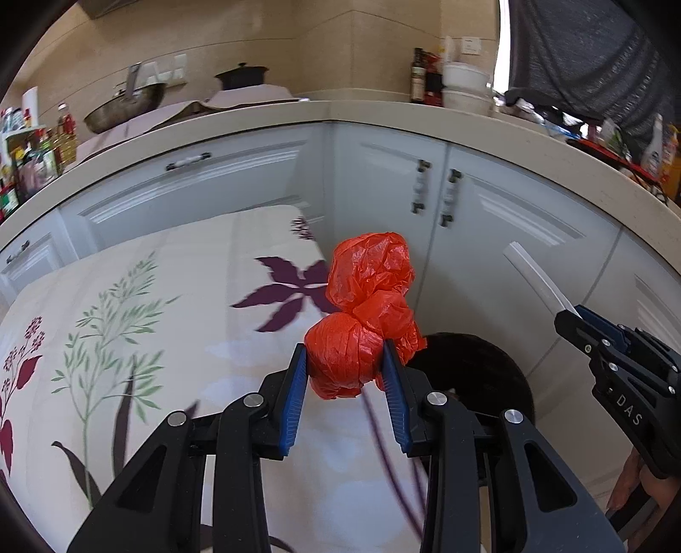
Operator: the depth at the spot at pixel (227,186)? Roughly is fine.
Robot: The camera is 604 millimetres from the spot at pixel (227,186).
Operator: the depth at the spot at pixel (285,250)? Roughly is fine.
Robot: The camera is 314 millimetres from the spot at pixel (285,250).
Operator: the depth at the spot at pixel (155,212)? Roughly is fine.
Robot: The camera is 519 millimetres from the spot at pixel (155,212).
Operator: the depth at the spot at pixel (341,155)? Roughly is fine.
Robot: The camera is 701 millimetres from the spot at pixel (341,155).
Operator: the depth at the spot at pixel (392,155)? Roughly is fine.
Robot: The camera is 539 millimetres from the spot at pixel (392,155).
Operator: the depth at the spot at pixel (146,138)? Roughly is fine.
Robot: The camera is 394 millimetres from the spot at pixel (146,138).
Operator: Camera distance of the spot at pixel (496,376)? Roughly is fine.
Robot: 397 millimetres.
